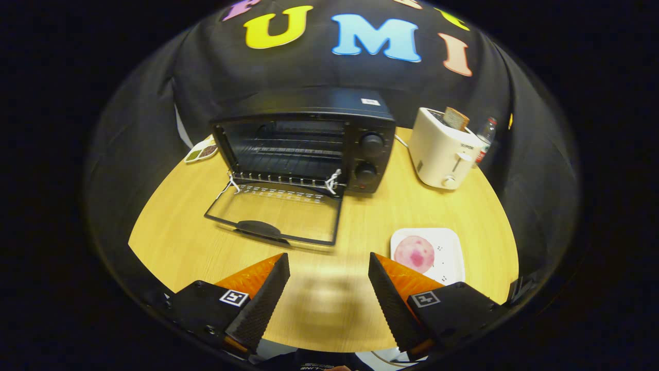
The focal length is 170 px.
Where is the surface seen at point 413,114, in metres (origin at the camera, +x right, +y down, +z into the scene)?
(0.355, -0.402, 0.622)

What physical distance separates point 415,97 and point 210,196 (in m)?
0.86

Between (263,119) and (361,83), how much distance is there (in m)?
0.55

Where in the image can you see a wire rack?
[289, 154]

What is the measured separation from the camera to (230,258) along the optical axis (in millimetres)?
254

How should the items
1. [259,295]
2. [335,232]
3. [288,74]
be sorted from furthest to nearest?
[288,74]
[335,232]
[259,295]

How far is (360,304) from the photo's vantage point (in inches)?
7.98

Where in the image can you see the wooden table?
(170, 232)

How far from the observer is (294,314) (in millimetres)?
190

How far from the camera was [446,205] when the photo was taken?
34.3cm

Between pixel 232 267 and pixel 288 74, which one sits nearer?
pixel 232 267

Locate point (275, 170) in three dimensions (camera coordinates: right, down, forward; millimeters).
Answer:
(-129, -54, 355)

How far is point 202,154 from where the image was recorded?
19.65 inches

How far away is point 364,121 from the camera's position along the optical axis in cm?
22.4

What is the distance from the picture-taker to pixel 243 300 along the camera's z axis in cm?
6.1

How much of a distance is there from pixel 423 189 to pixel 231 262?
0.47 m

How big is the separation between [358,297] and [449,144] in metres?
0.37

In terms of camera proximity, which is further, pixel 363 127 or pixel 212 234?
pixel 212 234

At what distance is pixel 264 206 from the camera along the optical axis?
0.34 meters
